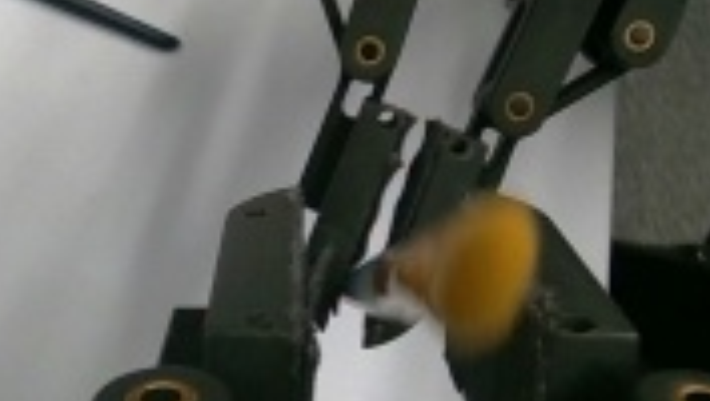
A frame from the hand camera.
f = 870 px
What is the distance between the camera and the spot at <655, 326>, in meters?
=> 0.392 m
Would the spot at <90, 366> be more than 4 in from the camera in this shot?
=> yes
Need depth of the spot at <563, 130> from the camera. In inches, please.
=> 11.6 in
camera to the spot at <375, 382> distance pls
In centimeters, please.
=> 23.3 cm
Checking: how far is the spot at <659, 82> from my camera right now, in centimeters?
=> 131.0 cm
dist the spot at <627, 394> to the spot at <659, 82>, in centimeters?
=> 131.7 cm
